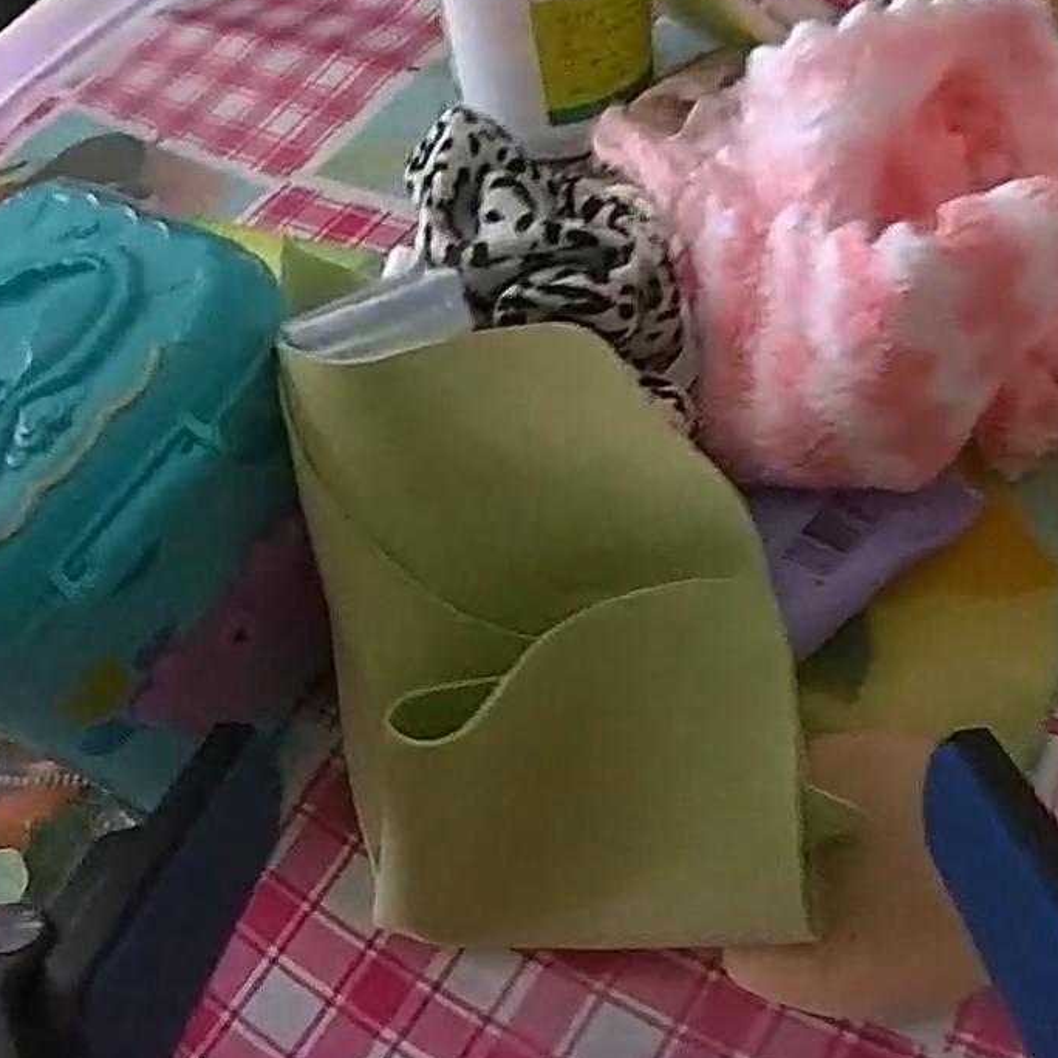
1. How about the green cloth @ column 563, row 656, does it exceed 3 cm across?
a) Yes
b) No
a) Yes
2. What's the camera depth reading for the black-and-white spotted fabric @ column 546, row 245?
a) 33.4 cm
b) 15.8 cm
b) 15.8 cm
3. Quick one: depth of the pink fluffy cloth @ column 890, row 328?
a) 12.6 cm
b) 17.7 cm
a) 12.6 cm
